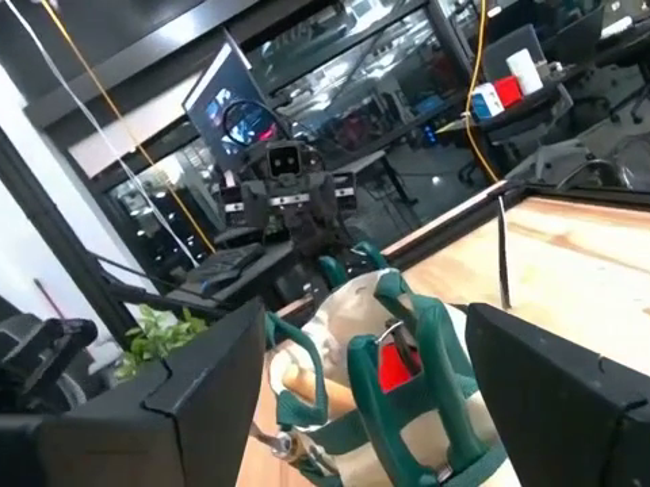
Who is nearer to the camera, the point at x=520, y=359 or the point at x=633, y=111?
A: the point at x=520, y=359
B: the point at x=633, y=111

A: the point at x=520, y=359

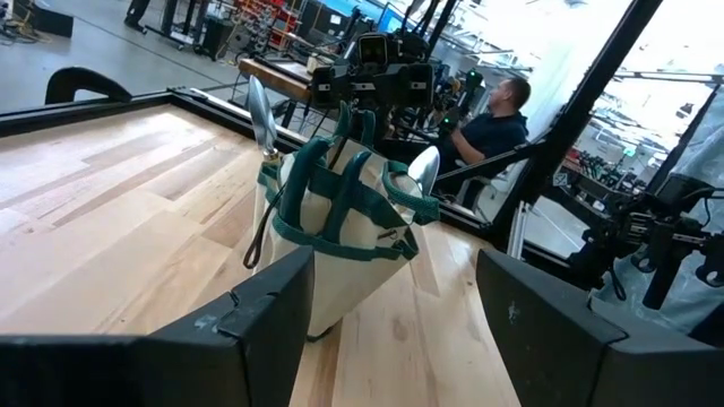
Who is nearer to the camera, the point at x=534, y=193 or the point at x=500, y=370?
A: the point at x=534, y=193
B: the point at x=500, y=370

B: the point at x=500, y=370

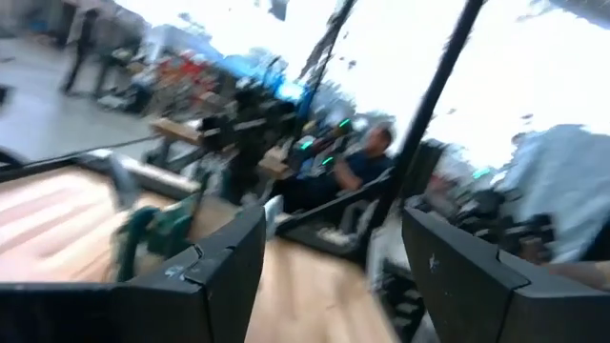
Who is nearer to the camera, the point at x=383, y=90 or the point at x=493, y=256?
A: the point at x=493, y=256
B: the point at x=383, y=90

A: the point at x=493, y=256

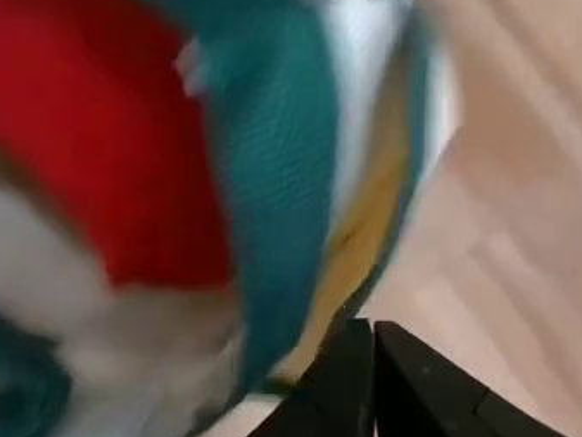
Who is nearer to the camera, the point at x=441, y=228 or the point at x=4, y=78?
A: the point at x=4, y=78
B: the point at x=441, y=228

A: the point at x=4, y=78

